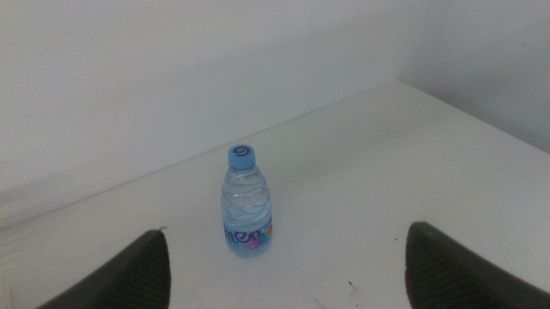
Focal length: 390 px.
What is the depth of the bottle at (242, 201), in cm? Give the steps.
True size ≈ 6.0 cm
Endpoints: (220, 203), (269, 199)
Apparent size = √((269 - 220)² + (203 - 199)²) = 49 px
Distance from the camera = focal length · true size / apparent size = 390 · 6.0 / 49 = 47.8 cm
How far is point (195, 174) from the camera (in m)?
0.669
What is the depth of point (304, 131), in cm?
76.2
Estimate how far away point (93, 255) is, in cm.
54.2
